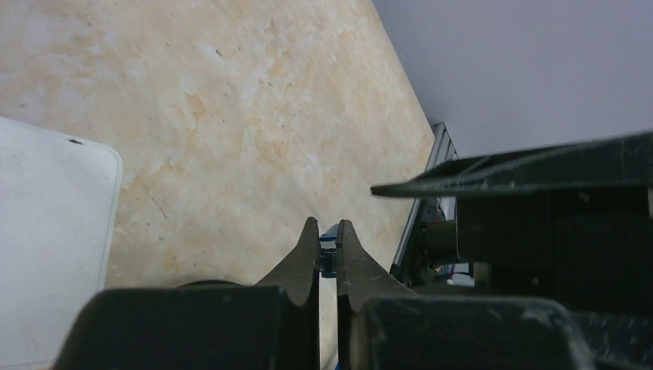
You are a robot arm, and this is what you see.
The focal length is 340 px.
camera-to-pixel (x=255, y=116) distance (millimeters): 293
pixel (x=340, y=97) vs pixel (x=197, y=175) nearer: pixel (x=197, y=175)
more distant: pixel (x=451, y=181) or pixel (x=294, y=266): pixel (x=451, y=181)
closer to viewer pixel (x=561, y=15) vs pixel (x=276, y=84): pixel (x=276, y=84)
